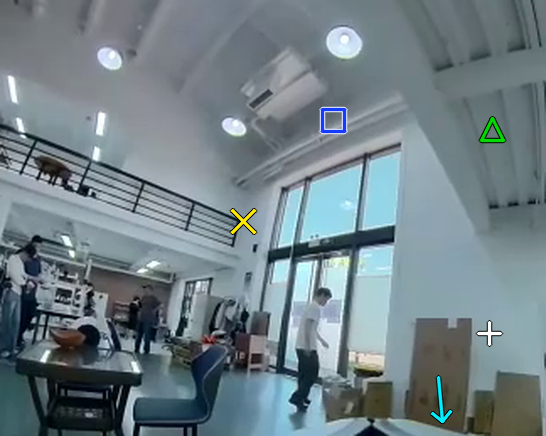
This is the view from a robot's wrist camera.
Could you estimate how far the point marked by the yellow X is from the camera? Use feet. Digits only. 22
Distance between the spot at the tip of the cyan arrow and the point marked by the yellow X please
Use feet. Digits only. 20
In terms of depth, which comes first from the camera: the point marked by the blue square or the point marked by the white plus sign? point marked by the white plus sign
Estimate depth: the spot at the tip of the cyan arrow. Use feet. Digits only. 5
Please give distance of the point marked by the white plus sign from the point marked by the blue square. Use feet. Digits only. 15
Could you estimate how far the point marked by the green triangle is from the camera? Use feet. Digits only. 5
